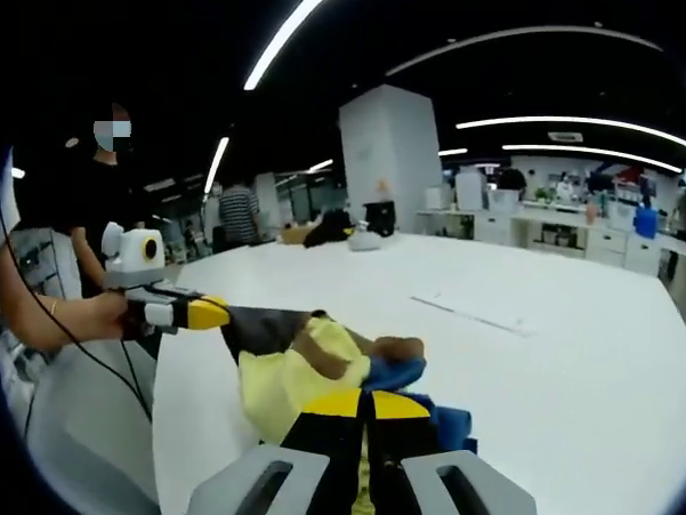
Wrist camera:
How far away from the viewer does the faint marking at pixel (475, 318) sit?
16.0 in
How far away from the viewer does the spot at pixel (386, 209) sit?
112.3 in
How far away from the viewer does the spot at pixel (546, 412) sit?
6.4 in
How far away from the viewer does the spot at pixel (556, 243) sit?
118.0 in
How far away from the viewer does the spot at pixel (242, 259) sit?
50.7 in
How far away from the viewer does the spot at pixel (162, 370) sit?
13.6 in
